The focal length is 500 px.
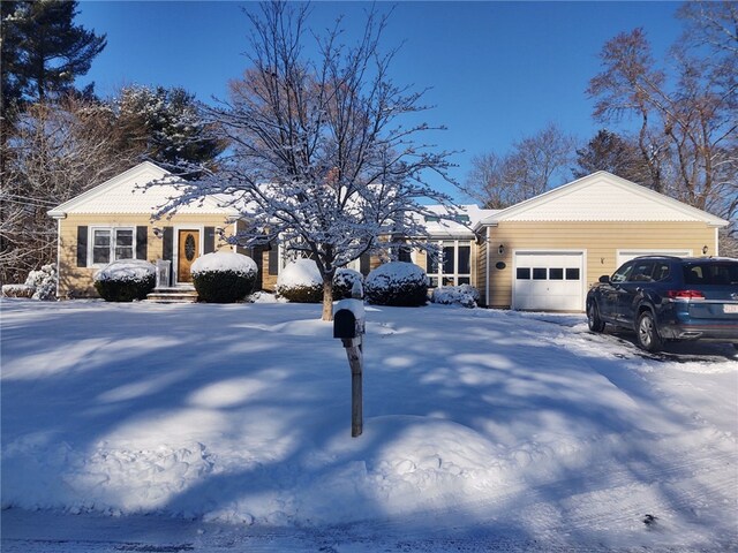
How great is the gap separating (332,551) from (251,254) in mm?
17395

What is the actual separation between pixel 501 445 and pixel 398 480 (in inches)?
43.4

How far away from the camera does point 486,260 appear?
18.4 meters

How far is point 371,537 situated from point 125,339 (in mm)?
5075

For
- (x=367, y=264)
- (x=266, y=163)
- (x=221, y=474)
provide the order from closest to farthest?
(x=221, y=474) → (x=266, y=163) → (x=367, y=264)

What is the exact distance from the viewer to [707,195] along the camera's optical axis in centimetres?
2805

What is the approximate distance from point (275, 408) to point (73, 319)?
6205mm

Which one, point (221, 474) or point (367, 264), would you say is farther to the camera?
point (367, 264)

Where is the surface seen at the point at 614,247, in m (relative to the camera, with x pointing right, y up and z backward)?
(8.61, 1.03, -17.64)

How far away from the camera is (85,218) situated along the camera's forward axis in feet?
61.0

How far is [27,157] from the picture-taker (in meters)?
23.6

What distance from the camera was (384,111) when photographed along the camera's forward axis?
7918 mm

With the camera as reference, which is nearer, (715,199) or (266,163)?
(266,163)

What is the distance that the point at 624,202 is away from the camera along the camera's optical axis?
1766cm

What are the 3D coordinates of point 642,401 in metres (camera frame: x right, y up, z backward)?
(3.12, -1.42, -5.72)

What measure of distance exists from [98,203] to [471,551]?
19.5m

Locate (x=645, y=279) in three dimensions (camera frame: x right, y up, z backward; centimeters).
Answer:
(500, -5, -909)

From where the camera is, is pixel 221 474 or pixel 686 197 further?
pixel 686 197

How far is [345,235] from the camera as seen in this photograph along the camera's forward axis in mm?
7625

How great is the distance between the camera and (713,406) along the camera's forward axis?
5.66 metres

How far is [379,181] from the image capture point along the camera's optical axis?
8.23 metres

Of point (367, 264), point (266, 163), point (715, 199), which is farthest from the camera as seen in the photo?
point (715, 199)

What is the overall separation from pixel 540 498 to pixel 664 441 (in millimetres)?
1877
